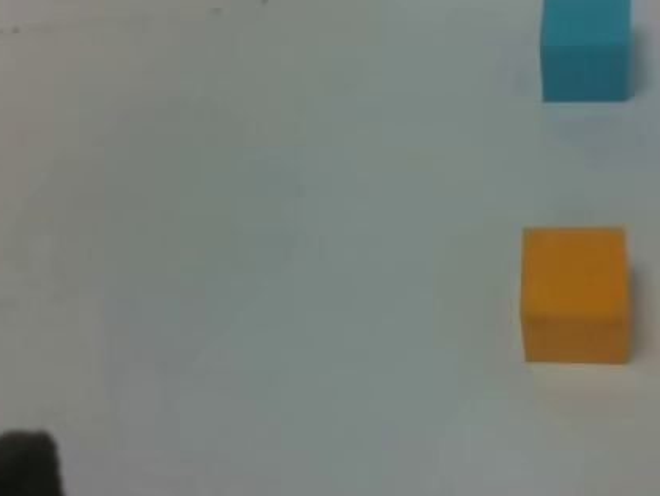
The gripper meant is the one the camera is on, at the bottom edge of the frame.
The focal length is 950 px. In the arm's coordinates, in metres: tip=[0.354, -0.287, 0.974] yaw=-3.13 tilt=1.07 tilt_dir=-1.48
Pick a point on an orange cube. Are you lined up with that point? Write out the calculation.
Orange cube: pixel (572, 294)
Going straight down, the gripper lands: below the image
Gap right in the image ≈ 0.043 m
Gap up in the image ≈ 0.153 m
Image right, in the arm's axes = (cos(yaw), sin(yaw)) = (cos(-3.13), sin(-3.13)) = (-1.000, -0.012)
Image up, in the arm's axes = (-sin(yaw), cos(yaw)) = (0.012, -1.000)
Move = gap right × image right + gap up × image up = 0.043 × (-1.000, -0.012) + 0.153 × (0.012, -1.000) = (-0.041, -0.154) m
Goal = tip + move = (0.354, -0.287) + (-0.041, -0.154) = (0.313, -0.441) m
Distance to move = √((-0.041)² + (-0.154)²) = 0.159 m
Lined up (within 0.02 m)? 0.159 ≥ 0.02, so no
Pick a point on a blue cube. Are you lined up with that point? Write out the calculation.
Blue cube: pixel (586, 37)
Going straight down, the gripper lands: below the image
Gap right in the image ≈ 0.067 m
Gap up in the image ≈ 0.286 m
Image right, in the arm's axes = (cos(yaw), sin(yaw)) = (cos(-3.13), sin(-3.13)) = (-1.000, -0.012)
Image up, in the arm's axes = (-sin(yaw), cos(yaw)) = (0.012, -1.000)
Move = gap right × image right + gap up × image up = 0.067 × (-1.000, -0.012) + 0.286 × (0.012, -1.000) = (-0.064, -0.287) m
Goal = tip + move = (0.354, -0.287) + (-0.064, -0.287) = (0.290, -0.574) m
Distance to move = √((-0.064)² + (-0.287)²) = 0.294 m
Lined up (within 0.02 m)? 0.294 ≥ 0.02, so no
